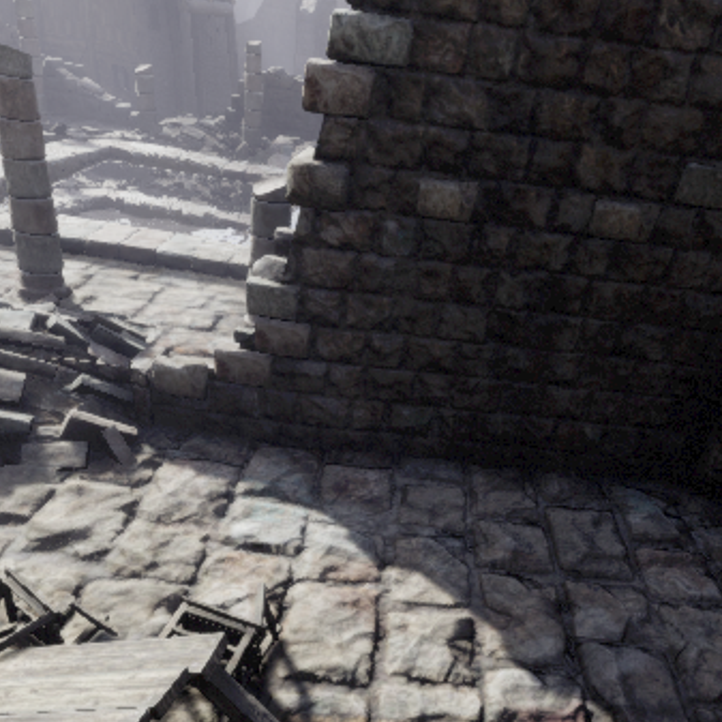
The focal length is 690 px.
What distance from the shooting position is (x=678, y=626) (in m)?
5.80

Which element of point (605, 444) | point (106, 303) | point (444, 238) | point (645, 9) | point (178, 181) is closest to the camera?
point (645, 9)

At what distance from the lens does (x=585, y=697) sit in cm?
504

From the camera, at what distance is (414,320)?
7498 mm

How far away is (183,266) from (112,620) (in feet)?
28.0

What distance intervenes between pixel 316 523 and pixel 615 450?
3.71m

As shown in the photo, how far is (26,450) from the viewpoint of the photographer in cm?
729

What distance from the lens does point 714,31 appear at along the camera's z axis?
6.12 meters

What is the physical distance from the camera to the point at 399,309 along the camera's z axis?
7.47 m

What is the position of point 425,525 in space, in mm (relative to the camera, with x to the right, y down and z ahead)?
(683, 1742, 6952)

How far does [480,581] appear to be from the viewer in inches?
245

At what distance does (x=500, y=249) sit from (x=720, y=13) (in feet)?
8.67

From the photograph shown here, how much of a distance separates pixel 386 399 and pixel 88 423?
10.6 ft

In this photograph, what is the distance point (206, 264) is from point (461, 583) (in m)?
8.62

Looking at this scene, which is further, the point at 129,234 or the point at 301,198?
the point at 129,234

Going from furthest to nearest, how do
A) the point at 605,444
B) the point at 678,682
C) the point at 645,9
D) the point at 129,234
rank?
1. the point at 129,234
2. the point at 605,444
3. the point at 645,9
4. the point at 678,682

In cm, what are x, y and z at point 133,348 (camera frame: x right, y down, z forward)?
(-297, -10, 948)

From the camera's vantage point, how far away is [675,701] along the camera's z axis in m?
5.03

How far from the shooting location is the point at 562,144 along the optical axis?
6666 mm

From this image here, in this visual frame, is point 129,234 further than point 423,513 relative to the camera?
Yes

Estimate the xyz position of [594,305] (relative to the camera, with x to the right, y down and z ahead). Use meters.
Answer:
(2.50, -0.56, 7.26)

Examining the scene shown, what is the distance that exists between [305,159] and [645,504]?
5201mm

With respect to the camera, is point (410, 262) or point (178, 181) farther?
point (178, 181)
